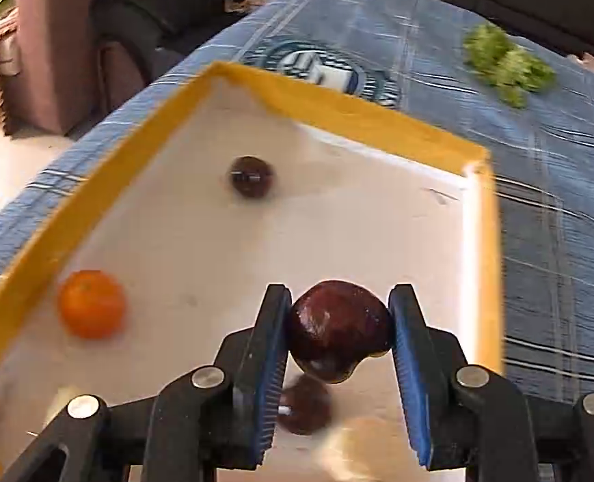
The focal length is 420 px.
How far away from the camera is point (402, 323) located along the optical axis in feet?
0.32

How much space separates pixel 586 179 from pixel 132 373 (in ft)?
1.40

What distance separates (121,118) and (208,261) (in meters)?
0.15

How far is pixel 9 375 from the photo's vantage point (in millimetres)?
163

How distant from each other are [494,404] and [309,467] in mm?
134

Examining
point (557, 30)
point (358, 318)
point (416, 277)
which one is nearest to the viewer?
point (358, 318)

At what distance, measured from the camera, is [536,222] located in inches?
12.01

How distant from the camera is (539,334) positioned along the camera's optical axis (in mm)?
239

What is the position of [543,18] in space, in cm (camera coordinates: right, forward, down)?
(86.7, 114.7, -77.5)

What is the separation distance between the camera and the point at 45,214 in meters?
0.23

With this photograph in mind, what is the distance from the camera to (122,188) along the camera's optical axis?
0.24 m

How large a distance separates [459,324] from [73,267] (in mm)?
224

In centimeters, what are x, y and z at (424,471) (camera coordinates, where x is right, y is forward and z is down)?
(5.8, 17.7, 11.5)

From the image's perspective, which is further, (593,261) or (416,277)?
(593,261)

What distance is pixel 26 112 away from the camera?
4.170 feet

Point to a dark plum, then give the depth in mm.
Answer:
[338, 329], 103 mm

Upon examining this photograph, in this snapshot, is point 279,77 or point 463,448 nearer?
point 463,448

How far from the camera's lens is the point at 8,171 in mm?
1225

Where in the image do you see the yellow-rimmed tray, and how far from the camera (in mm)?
[487, 261], 230 mm
